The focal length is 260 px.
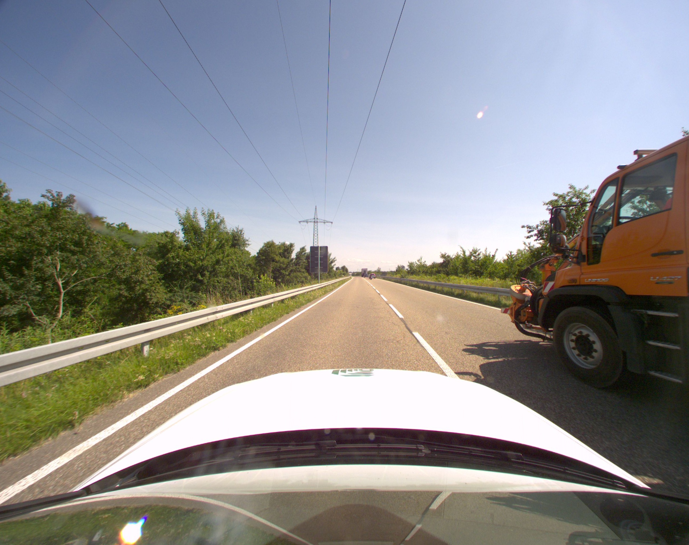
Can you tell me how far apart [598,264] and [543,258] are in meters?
2.18

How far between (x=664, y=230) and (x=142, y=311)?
806 inches

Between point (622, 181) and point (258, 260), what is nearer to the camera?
point (622, 181)

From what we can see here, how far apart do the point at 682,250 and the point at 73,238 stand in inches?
628

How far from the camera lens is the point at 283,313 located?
9380 millimetres

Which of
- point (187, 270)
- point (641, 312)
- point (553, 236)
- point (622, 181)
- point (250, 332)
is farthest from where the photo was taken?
point (187, 270)

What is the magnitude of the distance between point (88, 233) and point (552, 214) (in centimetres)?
1549

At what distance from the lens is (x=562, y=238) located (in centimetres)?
385

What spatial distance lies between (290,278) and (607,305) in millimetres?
37690

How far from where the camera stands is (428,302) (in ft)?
43.4

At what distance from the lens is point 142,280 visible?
1137cm

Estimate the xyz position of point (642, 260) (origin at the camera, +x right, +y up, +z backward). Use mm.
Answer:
(3210, 114, -2824)

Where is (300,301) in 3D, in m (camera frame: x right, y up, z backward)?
(-2.34, -1.44, -12.32)

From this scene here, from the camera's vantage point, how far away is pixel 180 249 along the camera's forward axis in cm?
1493

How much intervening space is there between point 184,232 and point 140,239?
33093mm

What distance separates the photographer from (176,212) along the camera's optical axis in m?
15.8

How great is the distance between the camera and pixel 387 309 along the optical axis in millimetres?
10703

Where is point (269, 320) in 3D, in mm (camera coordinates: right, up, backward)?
(-2505, -1525, -8114)

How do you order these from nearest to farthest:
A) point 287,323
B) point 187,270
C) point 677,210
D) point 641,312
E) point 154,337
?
point 677,210 → point 641,312 → point 154,337 → point 287,323 → point 187,270

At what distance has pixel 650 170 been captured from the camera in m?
2.83

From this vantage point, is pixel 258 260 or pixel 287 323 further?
pixel 258 260

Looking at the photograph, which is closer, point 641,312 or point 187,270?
point 641,312

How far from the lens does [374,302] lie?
13500 millimetres
